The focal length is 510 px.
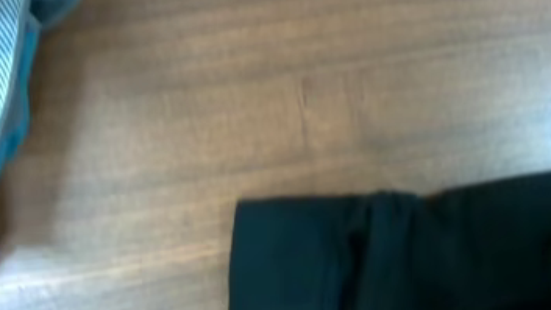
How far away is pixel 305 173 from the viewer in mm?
302

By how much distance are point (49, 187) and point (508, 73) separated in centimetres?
28.6

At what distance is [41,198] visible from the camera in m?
0.281

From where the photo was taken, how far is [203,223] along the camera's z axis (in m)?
0.292

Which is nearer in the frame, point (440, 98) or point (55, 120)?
point (55, 120)

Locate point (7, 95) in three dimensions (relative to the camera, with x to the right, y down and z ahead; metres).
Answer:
(-0.112, -0.025, 0.232)

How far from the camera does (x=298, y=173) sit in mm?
301

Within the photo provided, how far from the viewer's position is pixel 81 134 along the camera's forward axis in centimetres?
28.5

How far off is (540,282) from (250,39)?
0.781 ft

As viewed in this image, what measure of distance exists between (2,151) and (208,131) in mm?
100

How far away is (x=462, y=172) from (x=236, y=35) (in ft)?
0.540

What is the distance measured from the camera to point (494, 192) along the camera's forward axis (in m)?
0.315

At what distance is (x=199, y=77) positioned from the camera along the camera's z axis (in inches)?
11.63

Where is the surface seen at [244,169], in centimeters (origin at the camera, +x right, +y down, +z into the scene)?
(-1.7, 0.8, 29.7)

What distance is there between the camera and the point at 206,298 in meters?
0.291

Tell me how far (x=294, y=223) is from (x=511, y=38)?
0.192 meters

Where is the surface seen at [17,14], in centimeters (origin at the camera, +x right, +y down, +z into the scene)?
(-10.8, -5.9, 23.3)

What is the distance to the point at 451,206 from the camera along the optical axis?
0.309m

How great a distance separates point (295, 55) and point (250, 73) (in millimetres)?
29

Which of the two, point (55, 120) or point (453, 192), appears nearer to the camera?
point (55, 120)
